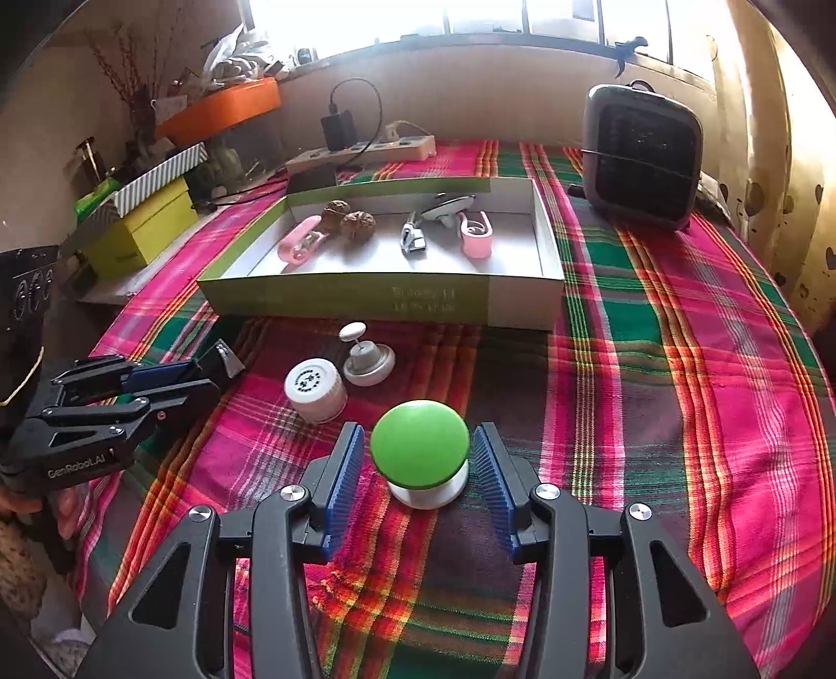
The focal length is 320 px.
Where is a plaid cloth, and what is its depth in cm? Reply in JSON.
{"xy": [677, 390], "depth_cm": 12.8}
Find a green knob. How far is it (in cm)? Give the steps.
Pixel: (419, 444)
Edge pixels: (369, 444), (468, 444)
Size in the image = 468 - 369 = 99 px
Real size ≈ 3.3 cm
Depth = focal length · real size / size in the image = 320 · 3.3 / 99 = 10.7 cm
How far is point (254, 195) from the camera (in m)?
0.442
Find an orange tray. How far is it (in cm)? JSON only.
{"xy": [242, 102], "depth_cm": 38.9}
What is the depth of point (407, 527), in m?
0.111
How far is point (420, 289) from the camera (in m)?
0.162
